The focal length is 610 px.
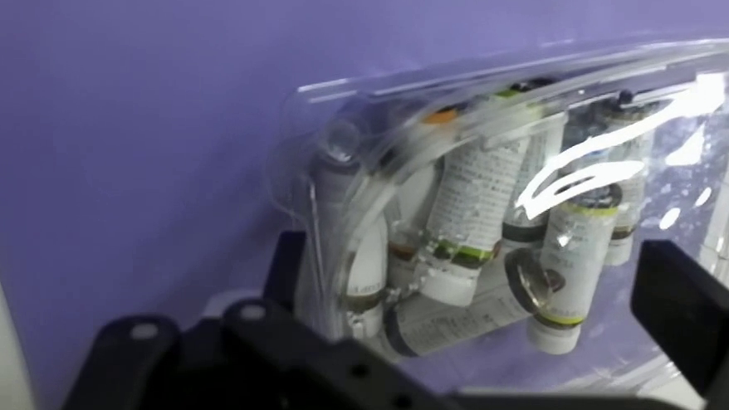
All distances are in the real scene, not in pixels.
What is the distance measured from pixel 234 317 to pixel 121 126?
0.104 metres

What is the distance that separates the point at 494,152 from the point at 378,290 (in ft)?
0.234

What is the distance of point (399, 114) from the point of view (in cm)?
21.4

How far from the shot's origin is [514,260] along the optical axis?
227 mm

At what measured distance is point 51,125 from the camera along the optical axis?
183 mm

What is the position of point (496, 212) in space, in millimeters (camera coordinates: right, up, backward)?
(45, -2, -209)

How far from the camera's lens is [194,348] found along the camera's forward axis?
113 mm

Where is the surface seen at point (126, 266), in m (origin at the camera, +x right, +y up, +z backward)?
(-0.084, -0.021, -0.215)

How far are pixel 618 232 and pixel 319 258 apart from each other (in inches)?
5.40

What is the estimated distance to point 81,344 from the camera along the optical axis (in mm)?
223

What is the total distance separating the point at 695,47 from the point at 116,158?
237mm

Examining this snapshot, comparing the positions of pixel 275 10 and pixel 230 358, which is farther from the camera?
pixel 275 10

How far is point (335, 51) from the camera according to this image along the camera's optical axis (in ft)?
0.675

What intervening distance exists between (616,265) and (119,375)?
24.4cm

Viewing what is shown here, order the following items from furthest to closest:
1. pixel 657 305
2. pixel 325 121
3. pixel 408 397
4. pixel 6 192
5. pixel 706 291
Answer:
pixel 325 121
pixel 6 192
pixel 657 305
pixel 706 291
pixel 408 397

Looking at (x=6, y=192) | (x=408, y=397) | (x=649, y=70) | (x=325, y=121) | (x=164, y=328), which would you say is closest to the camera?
(x=408, y=397)

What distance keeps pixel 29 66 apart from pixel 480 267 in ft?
0.515

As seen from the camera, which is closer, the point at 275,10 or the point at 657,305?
the point at 657,305

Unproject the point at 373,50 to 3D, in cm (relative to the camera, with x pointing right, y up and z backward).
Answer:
(0.3, 5.4, -21.0)

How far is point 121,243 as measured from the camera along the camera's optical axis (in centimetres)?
21.0

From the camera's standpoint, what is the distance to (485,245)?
0.211 meters

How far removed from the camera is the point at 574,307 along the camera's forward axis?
25.4 centimetres
